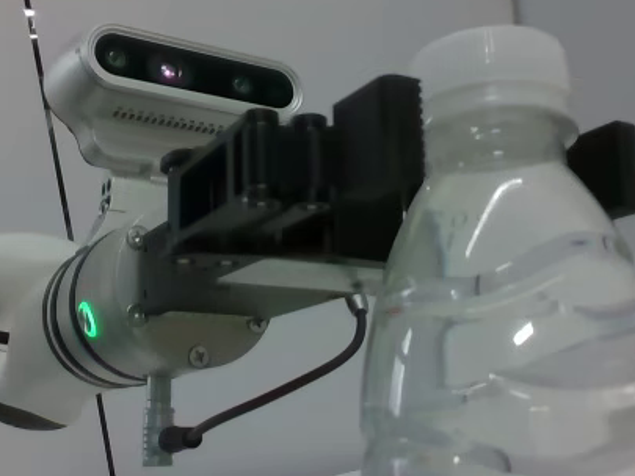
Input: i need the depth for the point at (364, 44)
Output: 804 mm
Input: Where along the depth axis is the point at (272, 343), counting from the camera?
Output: 797 mm
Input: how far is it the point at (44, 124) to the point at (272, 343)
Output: 256 mm
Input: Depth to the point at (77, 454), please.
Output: 757 mm
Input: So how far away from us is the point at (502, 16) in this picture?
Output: 836 mm
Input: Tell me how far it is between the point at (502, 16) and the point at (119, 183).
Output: 592 mm
